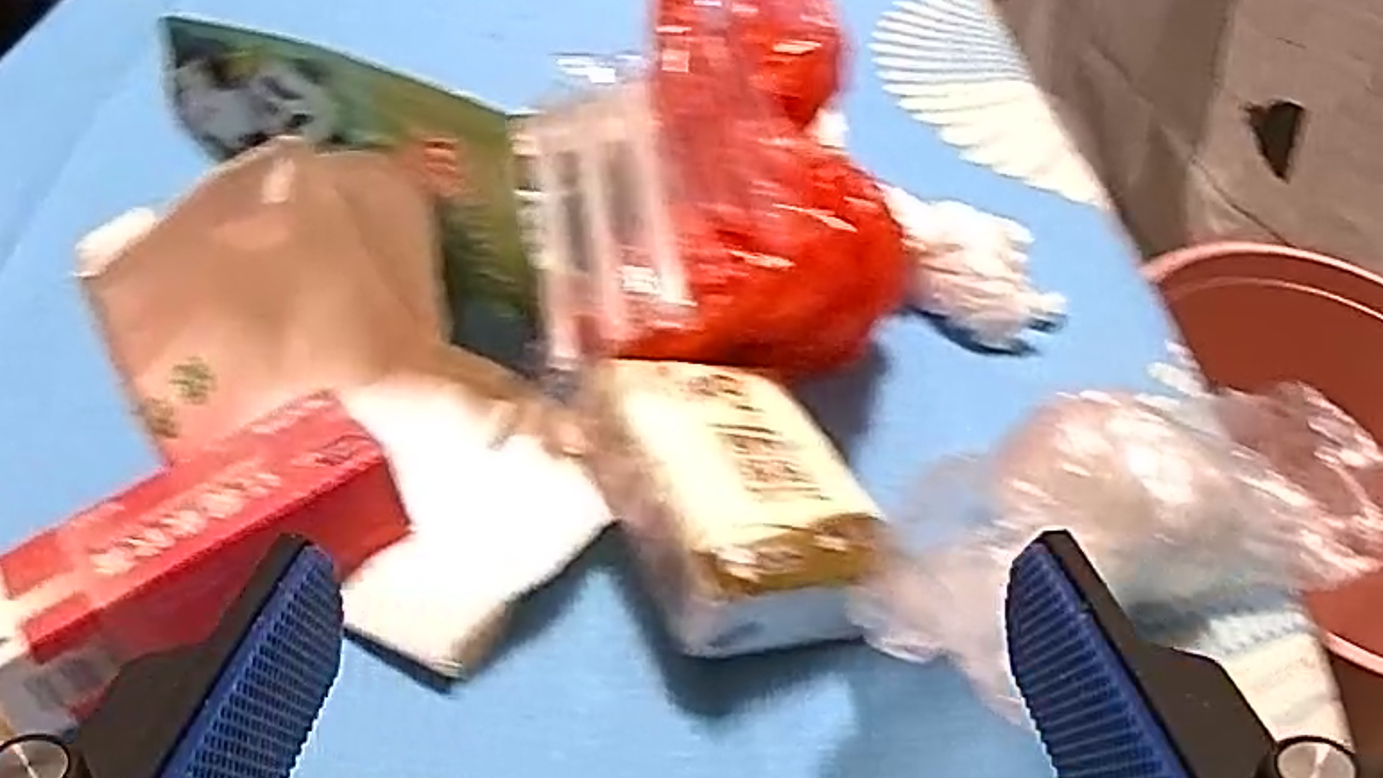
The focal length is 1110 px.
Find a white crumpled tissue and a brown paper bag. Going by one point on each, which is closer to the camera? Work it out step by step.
White crumpled tissue: pixel (975, 267), depth ≈ 33.6 cm
Brown paper bag: pixel (267, 294), depth ≈ 25.9 cm
Compare the depths: 25.9 < 33.6
Answer: brown paper bag
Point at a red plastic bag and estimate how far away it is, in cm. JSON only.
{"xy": [769, 205], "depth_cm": 27.2}
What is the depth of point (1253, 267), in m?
0.467
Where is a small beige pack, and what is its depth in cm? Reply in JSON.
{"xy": [742, 501], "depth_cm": 23.2}
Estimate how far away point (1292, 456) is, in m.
0.281
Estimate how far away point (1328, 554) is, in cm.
26.0
